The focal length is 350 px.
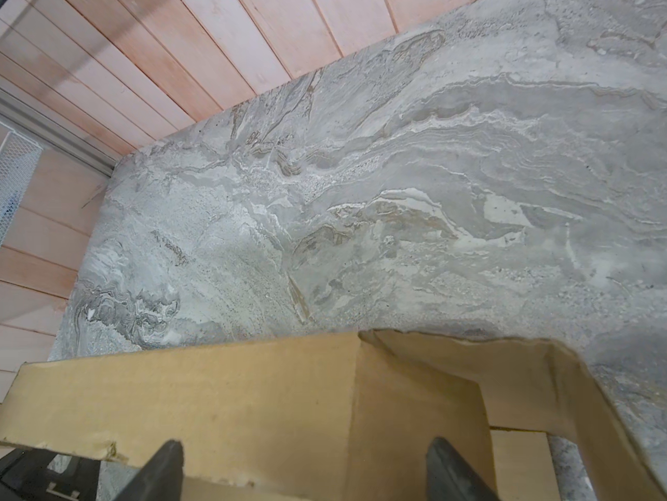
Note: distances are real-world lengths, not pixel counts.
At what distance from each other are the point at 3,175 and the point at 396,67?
58.2cm

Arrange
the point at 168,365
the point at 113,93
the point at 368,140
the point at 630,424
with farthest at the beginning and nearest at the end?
the point at 113,93 > the point at 368,140 > the point at 630,424 > the point at 168,365

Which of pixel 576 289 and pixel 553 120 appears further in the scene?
pixel 553 120

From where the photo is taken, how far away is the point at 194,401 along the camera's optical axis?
0.441ft

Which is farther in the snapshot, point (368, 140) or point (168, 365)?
point (368, 140)

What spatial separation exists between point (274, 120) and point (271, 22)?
4.00 inches

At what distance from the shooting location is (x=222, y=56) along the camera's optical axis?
0.46 m

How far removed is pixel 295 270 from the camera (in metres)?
0.35

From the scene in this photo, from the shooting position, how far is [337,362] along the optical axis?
0.11 meters

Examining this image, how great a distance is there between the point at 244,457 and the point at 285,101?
1.392ft

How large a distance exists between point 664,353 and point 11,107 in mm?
867

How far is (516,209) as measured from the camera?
10.54 inches

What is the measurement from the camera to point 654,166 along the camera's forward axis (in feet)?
0.78

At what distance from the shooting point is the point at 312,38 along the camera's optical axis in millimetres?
416

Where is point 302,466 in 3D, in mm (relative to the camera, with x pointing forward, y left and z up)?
(101, 10, -59)

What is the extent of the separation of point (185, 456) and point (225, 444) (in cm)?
2.0

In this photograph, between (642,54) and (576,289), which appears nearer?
(576,289)

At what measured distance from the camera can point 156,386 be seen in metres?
0.15

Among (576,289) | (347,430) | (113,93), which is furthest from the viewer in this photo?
(113,93)

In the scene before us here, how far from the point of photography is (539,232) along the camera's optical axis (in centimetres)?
25.5

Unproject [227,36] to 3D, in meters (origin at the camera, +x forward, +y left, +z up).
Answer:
(0.430, 0.135, 0.249)

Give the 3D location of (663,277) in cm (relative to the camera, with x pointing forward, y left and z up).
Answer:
(21.6, -18.6, -1.5)

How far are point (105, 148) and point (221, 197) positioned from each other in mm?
406
